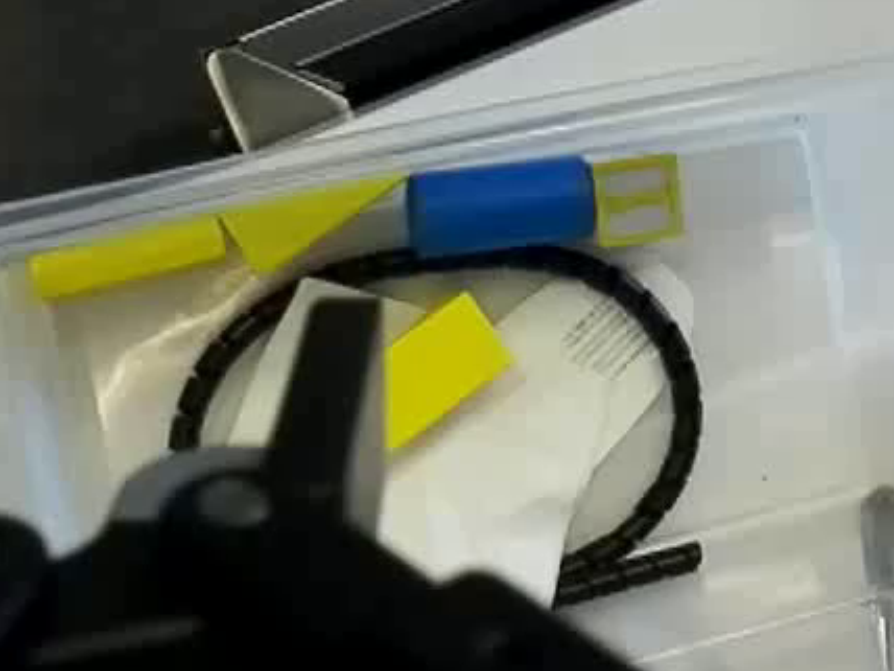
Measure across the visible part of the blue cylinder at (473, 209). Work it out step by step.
Actual size ≈ 6.5 cm
Edge pixels: (405, 216), (595, 197)
Size in the image = √((595 - 405)² + (216 - 197)²) = 191 px
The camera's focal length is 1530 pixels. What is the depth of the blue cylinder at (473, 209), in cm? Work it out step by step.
Distance = focal length × actual size / size in the image = 1530 × 6.5 / 191 = 52.1 cm
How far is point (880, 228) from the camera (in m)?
0.580
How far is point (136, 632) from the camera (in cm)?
11.1
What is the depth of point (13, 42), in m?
1.348
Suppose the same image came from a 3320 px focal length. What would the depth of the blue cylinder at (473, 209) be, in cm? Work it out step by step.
Distance = focal length × actual size / size in the image = 3320 × 6.5 / 191 = 113.0 cm
